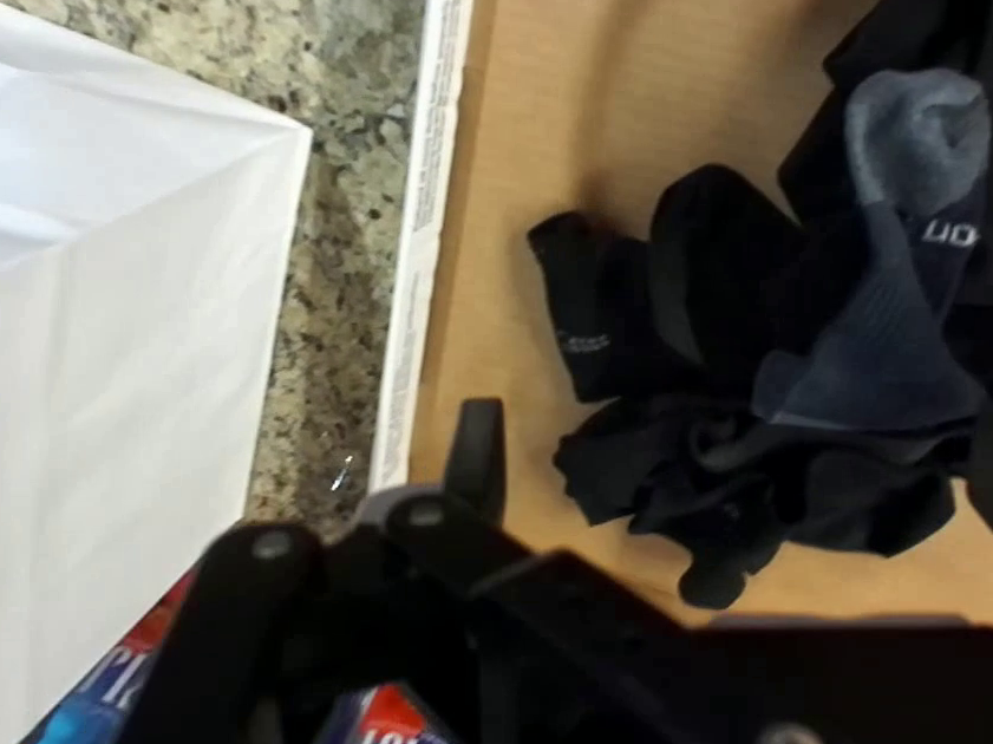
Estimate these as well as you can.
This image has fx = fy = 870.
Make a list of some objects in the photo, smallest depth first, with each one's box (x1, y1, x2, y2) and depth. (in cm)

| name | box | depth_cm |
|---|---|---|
| dark blue sock | [845, 68, 991, 320] | 26.9 |
| black sock | [649, 165, 803, 394] | 34.1 |
| black sock | [528, 213, 691, 403] | 36.2 |
| black sock | [554, 394, 814, 608] | 37.8 |

